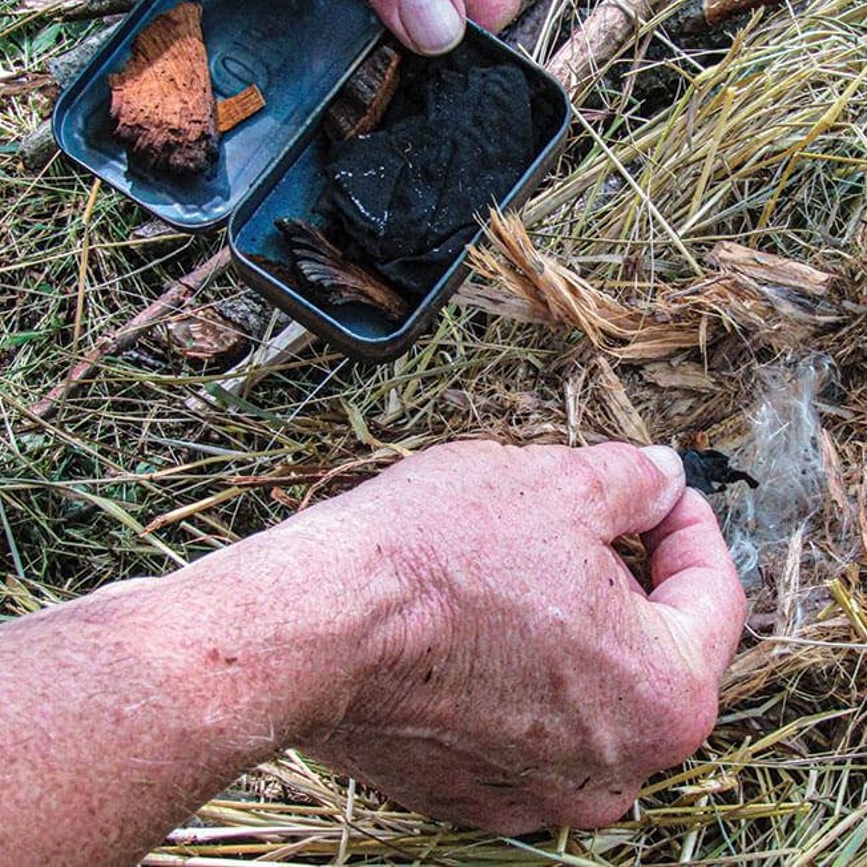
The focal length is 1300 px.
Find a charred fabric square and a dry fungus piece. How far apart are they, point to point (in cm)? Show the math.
Charred fabric square: pixel (427, 169), depth ≈ 39.2 cm
Dry fungus piece: pixel (168, 95), depth ≈ 40.2 cm
Difference across the image ≈ 8.5 cm
Depth difference = 40.2 − 39.2 = 1.0 cm
Distance = √(difference across the image² + depth difference²) = √(8.5² + 1.0²) = 8.6 cm
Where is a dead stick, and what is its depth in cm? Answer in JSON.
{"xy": [133, 330], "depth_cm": 43.1}
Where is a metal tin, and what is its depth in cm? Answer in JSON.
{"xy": [295, 71], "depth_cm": 42.6}
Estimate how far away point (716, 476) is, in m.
0.374
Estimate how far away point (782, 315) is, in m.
0.379
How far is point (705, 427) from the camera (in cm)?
38.7
